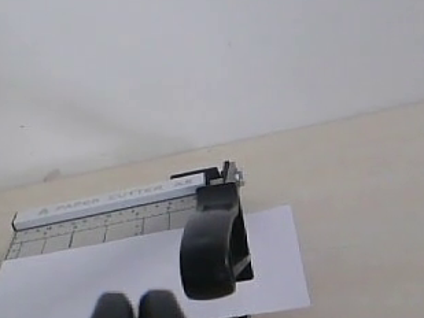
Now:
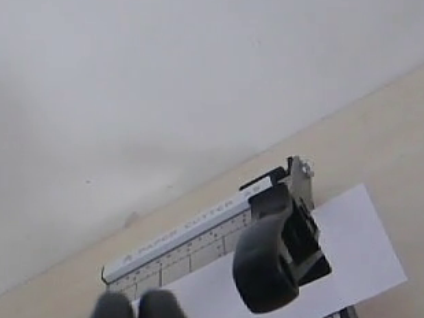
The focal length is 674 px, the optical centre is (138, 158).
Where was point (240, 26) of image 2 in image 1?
[217, 22]
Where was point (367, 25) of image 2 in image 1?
[332, 59]
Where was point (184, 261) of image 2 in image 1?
[99, 230]
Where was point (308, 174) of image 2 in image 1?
[239, 182]
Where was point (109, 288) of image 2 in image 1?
[16, 235]
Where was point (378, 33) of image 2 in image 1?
[340, 70]
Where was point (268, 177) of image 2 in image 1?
[202, 174]
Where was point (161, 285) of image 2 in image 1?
[70, 247]
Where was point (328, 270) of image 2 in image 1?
[251, 276]
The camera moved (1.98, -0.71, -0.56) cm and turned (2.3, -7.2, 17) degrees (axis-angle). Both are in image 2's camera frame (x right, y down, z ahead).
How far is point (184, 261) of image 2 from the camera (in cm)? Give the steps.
In image 1: (99, 230)
Lens distortion: small
With the camera's turn undone = (99, 230) rotated by (-2.3, 7.2, -17) degrees = (210, 253)
Parallax in x = 210 - 184 = 26 px
Pixels from centre = 210 - 138 = 72 px
Depth = (focal length × move right - pixels from centre × move ahead) / parallax = (674 × 1.98 - 72 × (-0.56)) / 26 = (1334.52 - (-40.32)) / 26 = 1374.84 / 26 = 52.9 cm
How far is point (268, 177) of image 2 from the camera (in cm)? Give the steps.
In image 1: (202, 174)
Lens distortion: small
With the camera's turn undone = (202, 174) rotated by (-2.3, 7.2, -17) degrees = (294, 169)
Parallax in x = 294 - 268 = 26 px
Pixels from centre = 294 - 138 = 156 px
Depth = (focal length × move right - pixels from centre × move ahead) / parallax = (674 × 1.98 - 156 × (-0.56)) / 26 = (1334.52 - (-87.36)) / 26 = 1421.88 / 26 = 54.7 cm
